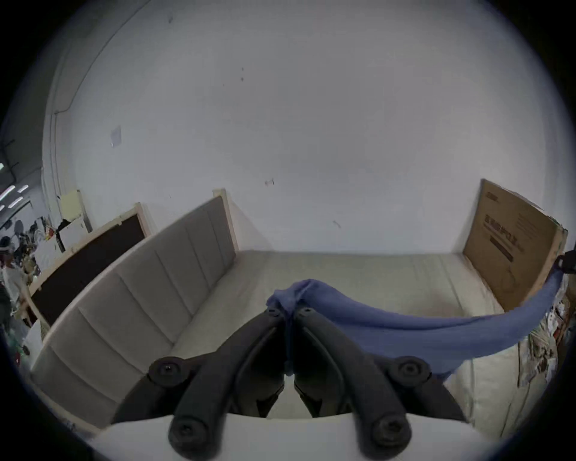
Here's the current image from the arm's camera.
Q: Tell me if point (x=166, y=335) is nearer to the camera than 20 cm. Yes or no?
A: no
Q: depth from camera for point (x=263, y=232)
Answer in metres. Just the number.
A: 0.948
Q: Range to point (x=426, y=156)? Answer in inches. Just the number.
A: 23.3
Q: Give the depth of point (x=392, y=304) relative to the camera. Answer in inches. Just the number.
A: 22.0
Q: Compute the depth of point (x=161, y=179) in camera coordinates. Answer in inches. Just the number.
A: 35.2
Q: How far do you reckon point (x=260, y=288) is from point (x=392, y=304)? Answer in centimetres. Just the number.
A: 56.3
